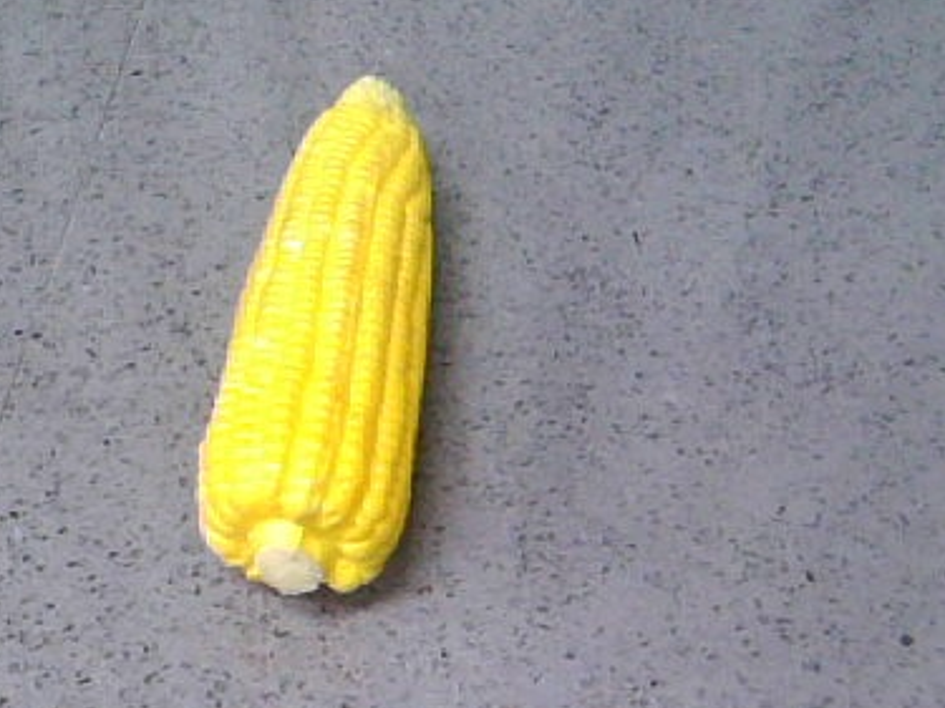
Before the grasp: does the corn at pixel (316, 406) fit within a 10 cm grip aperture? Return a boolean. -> True
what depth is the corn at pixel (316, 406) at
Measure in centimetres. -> 28.4 cm.
